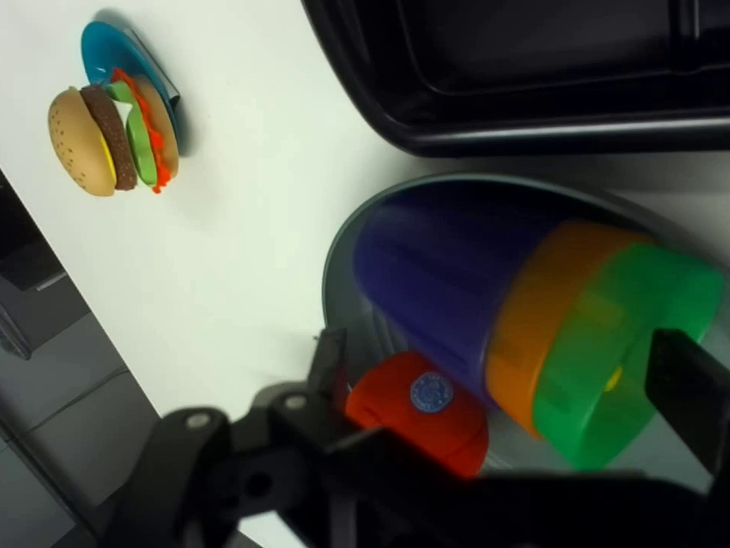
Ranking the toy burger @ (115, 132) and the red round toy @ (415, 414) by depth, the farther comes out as the toy burger.
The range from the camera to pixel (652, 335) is 157 mm.
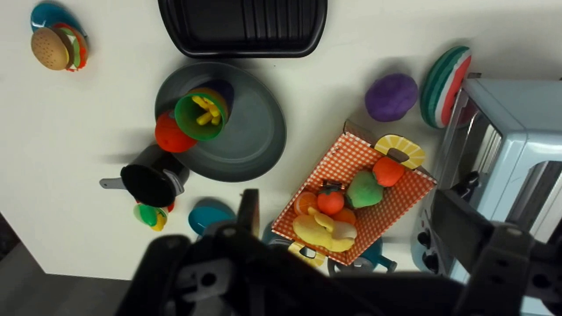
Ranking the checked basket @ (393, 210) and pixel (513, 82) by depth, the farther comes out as the checked basket @ (393, 210).
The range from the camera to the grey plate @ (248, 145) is 640 mm.
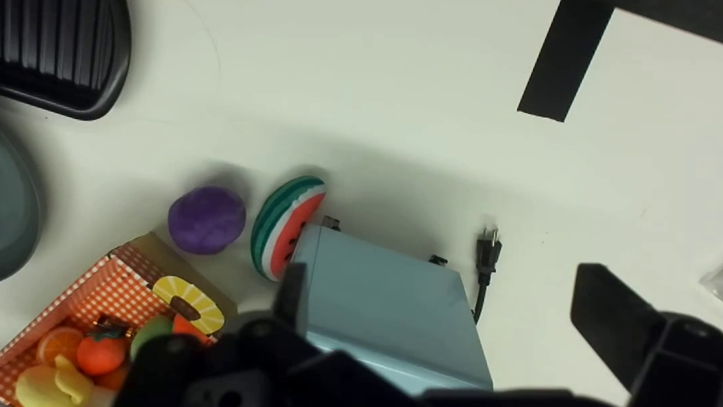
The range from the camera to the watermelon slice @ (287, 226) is 511 mm.
